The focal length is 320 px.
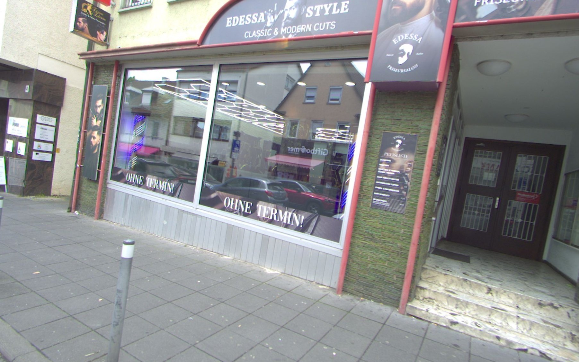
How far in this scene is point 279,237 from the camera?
4745 millimetres

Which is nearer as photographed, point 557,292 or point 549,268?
point 557,292

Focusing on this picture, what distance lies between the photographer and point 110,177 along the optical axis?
23.3 feet

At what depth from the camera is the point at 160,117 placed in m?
9.23

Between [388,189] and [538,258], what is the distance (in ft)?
16.3

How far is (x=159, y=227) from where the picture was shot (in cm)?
613

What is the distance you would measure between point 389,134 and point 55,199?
33.6ft

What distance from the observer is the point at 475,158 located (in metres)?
7.37

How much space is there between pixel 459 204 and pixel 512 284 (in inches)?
142

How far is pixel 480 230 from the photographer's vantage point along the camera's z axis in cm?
718

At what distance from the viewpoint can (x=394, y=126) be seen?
4.03 meters

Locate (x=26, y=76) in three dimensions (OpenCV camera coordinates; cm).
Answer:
(-789, -301, 947)

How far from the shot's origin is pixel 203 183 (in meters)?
5.69

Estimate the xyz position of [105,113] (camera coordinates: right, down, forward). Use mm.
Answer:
(-4208, -1479, 7226)

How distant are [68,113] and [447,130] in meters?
11.1

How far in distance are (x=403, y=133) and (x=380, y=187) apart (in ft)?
2.31

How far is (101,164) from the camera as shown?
7079 millimetres

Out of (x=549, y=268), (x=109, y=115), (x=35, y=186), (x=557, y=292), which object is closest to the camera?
(x=557, y=292)

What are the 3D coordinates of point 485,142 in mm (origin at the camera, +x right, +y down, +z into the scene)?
(4385, -819, 7198)

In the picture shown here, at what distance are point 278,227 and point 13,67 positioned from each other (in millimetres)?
9999

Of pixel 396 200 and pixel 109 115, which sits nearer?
pixel 396 200

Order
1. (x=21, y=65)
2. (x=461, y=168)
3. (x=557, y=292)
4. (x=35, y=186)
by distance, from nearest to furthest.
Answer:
(x=557, y=292) < (x=461, y=168) < (x=21, y=65) < (x=35, y=186)

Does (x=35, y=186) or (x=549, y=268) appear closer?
(x=549, y=268)
